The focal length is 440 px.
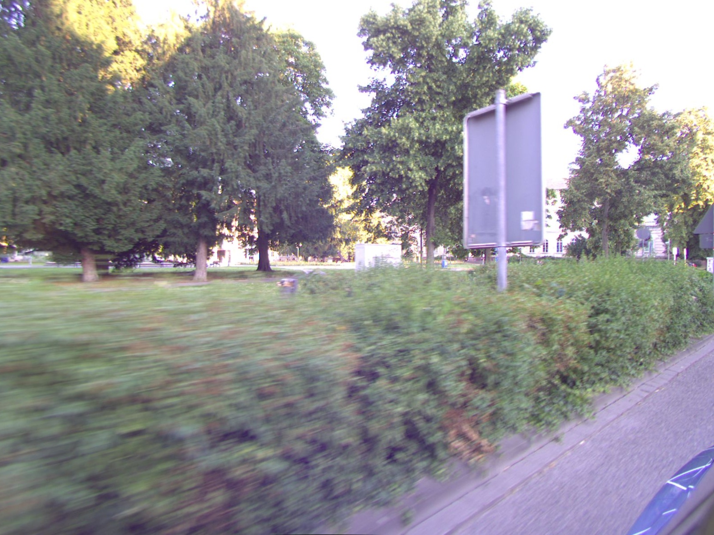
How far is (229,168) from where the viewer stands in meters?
17.0

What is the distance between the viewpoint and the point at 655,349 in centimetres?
707

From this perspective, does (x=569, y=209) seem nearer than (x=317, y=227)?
No

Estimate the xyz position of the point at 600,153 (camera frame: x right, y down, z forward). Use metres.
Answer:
(17.13, -7.76, 32.54)

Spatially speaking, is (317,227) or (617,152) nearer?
(317,227)

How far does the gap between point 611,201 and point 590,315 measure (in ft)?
111

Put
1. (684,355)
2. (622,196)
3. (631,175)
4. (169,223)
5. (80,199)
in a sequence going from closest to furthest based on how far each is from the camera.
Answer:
(684,355), (80,199), (169,223), (631,175), (622,196)

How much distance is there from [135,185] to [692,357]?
17.4 metres

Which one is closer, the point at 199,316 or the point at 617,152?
the point at 199,316

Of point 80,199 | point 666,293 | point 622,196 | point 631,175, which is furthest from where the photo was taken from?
point 622,196

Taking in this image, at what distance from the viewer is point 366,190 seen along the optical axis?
20550 mm

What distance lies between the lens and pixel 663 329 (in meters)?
7.09

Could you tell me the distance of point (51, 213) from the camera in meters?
14.0

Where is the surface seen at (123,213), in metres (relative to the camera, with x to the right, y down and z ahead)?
(-8.71, -1.93, 15.87)

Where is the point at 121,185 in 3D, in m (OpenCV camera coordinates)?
(-8.51, -2.84, 15.38)

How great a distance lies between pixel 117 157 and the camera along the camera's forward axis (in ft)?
51.5

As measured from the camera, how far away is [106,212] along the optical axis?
15.8 m

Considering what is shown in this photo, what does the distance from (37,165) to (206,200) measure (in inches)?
258

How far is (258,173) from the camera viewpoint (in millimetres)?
18313

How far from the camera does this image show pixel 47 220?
13662 millimetres

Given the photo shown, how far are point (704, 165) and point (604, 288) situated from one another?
65660 millimetres

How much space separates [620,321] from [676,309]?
3.07 meters

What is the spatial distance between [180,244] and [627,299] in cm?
1865
